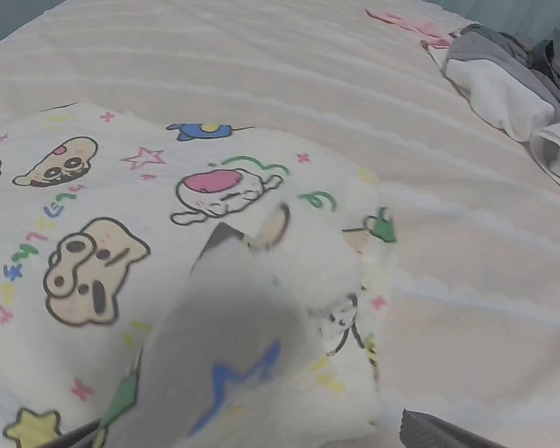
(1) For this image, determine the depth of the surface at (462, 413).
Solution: 125 mm
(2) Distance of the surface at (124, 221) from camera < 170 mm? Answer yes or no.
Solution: yes
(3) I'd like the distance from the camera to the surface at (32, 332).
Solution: 82 mm
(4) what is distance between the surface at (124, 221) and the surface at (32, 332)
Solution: 62 mm
